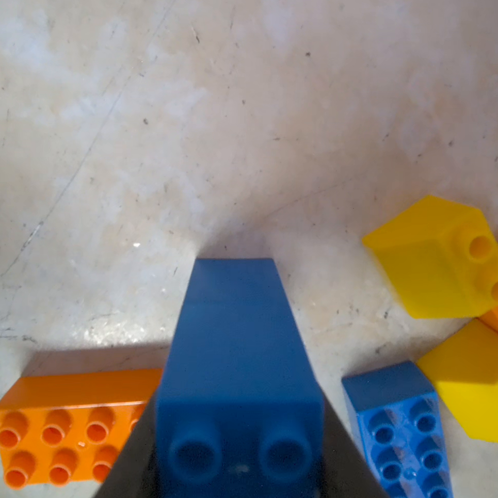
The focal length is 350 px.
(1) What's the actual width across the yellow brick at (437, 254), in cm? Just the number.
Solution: 3.8
